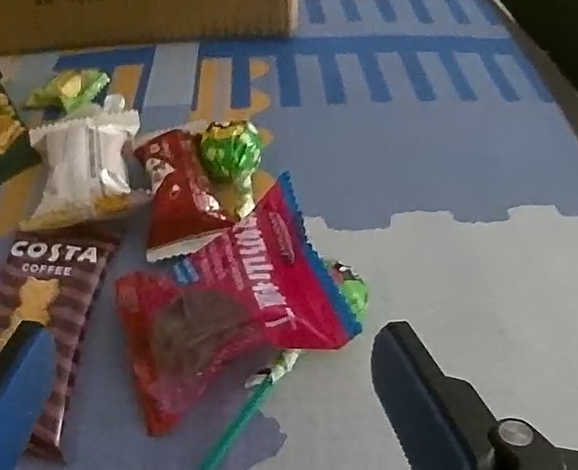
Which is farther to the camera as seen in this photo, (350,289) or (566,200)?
(566,200)

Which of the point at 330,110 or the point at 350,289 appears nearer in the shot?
the point at 350,289

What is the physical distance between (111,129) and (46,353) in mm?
125

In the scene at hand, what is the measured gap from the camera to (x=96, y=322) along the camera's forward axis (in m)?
0.169

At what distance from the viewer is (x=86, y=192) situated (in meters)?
0.175

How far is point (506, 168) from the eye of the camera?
21.6cm

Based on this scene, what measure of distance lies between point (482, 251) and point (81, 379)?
152 millimetres

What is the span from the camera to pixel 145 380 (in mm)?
151

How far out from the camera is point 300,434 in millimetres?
149

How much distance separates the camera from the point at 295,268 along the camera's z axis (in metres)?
0.141

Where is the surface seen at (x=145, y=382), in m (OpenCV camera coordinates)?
(-0.044, 0.047, 0.151)

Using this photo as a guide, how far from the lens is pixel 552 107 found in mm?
242

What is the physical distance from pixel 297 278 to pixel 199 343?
34 mm

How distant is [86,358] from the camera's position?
0.161 m

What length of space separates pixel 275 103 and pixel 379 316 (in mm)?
120

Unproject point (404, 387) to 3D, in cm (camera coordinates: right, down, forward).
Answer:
(2.4, 3.1, 9.9)

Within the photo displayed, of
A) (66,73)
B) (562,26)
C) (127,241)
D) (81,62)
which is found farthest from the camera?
(562,26)

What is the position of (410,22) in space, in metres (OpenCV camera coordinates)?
(0.078, -0.128, 0.292)

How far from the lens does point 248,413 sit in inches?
5.74

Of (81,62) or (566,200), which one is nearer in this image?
(566,200)

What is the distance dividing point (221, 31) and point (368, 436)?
0.222 meters

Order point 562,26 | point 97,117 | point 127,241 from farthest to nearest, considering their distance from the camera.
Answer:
point 562,26
point 97,117
point 127,241

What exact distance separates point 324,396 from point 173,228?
0.078 meters
